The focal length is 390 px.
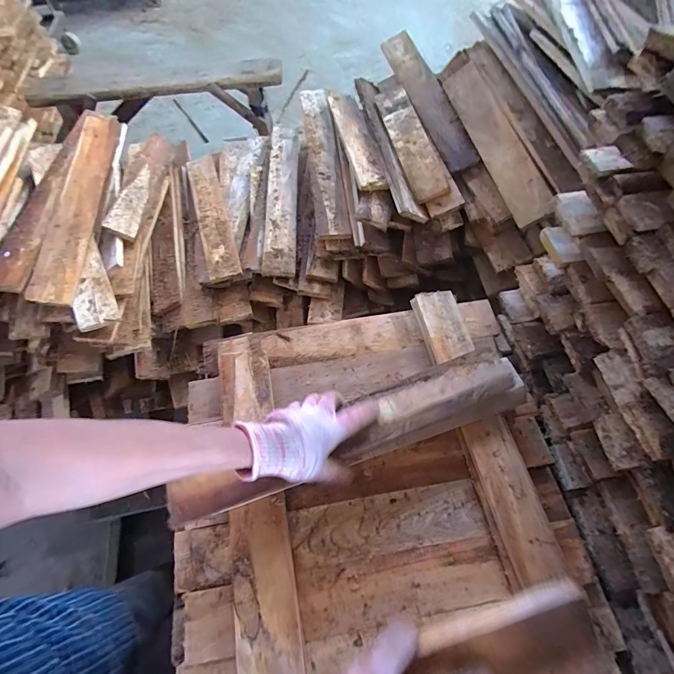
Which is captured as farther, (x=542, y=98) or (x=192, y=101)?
(x=192, y=101)

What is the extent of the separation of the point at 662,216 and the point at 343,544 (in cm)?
50.9

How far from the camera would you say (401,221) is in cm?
80.9

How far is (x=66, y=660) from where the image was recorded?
1.612 feet

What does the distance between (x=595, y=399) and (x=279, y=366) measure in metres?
0.441

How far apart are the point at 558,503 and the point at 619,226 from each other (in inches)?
14.27

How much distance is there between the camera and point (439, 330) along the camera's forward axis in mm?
610

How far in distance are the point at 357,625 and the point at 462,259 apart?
2.305 feet

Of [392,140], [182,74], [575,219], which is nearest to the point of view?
[575,219]

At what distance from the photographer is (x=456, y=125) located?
32.77 inches

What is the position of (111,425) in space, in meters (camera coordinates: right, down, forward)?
(-0.203, 0.080, 0.346)

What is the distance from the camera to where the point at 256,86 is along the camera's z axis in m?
1.479

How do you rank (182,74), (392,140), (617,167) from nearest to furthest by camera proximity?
1. (617,167)
2. (392,140)
3. (182,74)

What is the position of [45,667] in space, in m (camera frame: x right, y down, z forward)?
(-0.341, 0.387, 0.449)

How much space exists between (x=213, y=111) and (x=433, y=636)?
244.3 centimetres

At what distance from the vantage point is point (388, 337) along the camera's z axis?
64.0cm

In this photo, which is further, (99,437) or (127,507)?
(127,507)

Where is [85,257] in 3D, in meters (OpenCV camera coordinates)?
(-0.524, -0.164, 0.800)

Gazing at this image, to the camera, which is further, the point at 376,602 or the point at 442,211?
the point at 442,211

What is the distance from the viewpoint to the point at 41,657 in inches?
17.81

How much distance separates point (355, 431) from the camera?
19.16 inches

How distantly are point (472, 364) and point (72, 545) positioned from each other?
1.256 m

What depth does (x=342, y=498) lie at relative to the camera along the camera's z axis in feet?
1.718
